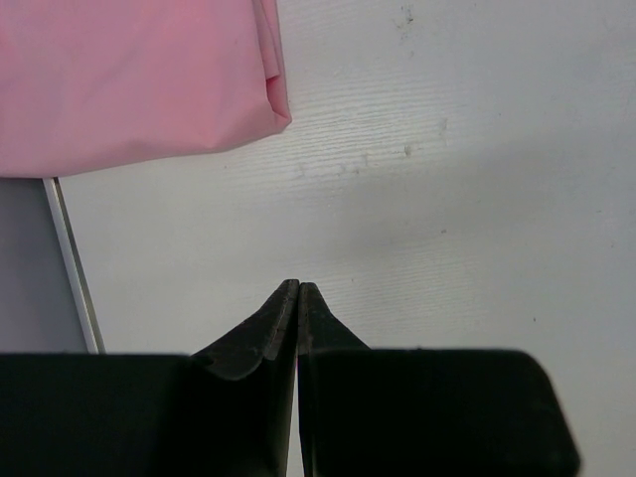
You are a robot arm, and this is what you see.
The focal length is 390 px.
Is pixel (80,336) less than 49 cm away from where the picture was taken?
Yes
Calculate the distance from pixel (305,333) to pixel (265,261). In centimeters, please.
21.2 cm
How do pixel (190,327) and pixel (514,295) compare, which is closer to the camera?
Pixel (514,295)
